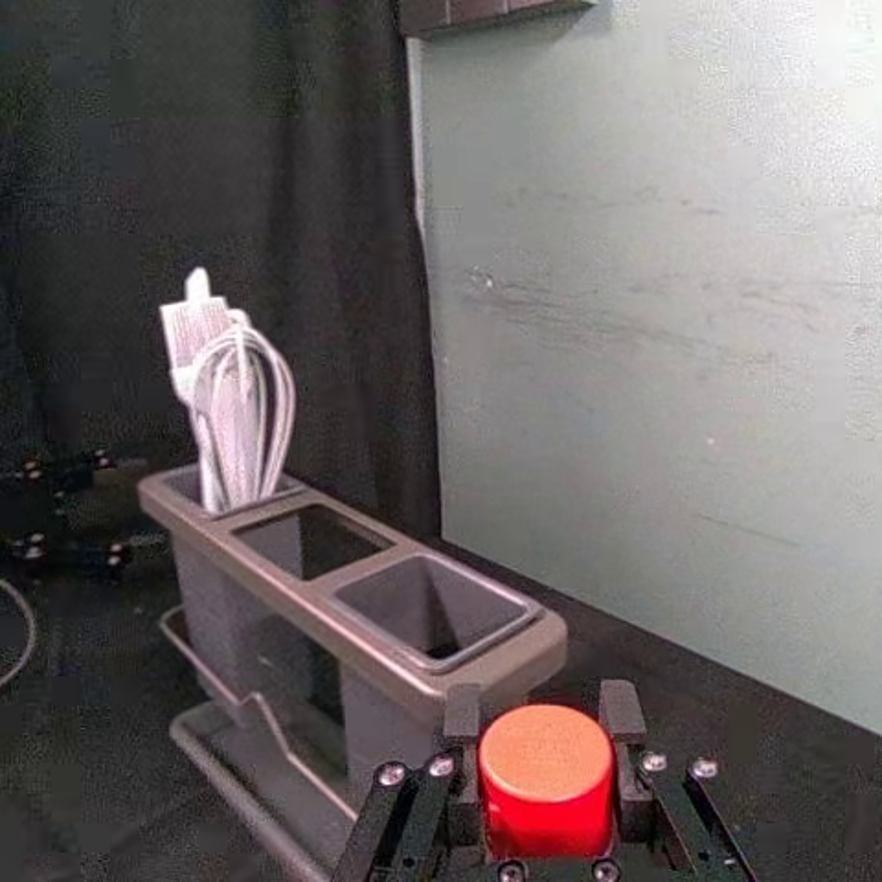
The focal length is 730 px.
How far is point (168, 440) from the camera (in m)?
0.909
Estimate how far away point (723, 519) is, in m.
0.788
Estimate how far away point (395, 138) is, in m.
0.917
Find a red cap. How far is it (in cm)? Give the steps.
Location: (546, 765)
Edges: (478, 781), (616, 781)
Size in pixels = 616 − 478 = 138 px
True size ≈ 2.6 cm
Depth = focal length × true size ÷ size in pixels = 730 × 2.6 ÷ 138 = 13.8 cm
